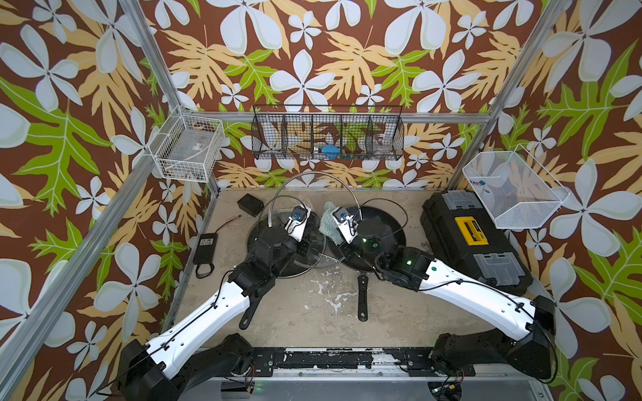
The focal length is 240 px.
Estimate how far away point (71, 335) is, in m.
0.530
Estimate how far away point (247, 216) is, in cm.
112.4
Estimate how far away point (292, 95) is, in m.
0.901
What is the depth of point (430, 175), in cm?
120.3
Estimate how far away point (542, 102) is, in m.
0.737
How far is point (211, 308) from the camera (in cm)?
47.4
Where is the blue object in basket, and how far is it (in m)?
(331, 151), 0.952 m
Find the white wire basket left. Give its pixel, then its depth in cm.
(188, 147), 87.1 cm
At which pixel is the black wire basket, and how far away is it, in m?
(343, 133), 0.996 m
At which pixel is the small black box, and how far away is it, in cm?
(255, 206), 111.6 cm
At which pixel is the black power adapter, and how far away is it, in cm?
(206, 249), 100.1 cm
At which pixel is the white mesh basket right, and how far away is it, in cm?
(517, 192), 83.2 cm
